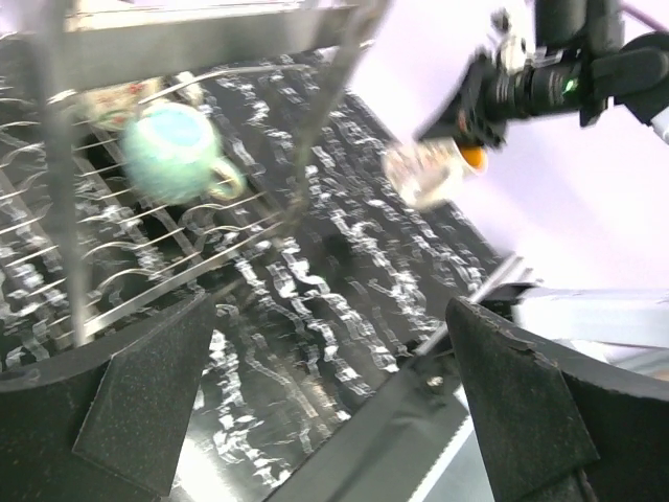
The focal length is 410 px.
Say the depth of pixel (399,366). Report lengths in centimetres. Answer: approx. 57.8 cm
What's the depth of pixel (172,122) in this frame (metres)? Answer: approx. 0.453 m
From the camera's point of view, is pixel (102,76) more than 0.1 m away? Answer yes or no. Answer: yes
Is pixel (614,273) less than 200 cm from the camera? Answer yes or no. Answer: yes
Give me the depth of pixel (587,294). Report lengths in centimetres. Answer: approx. 46.8 cm
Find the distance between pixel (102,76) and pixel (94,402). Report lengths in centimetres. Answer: approx. 14.6 cm
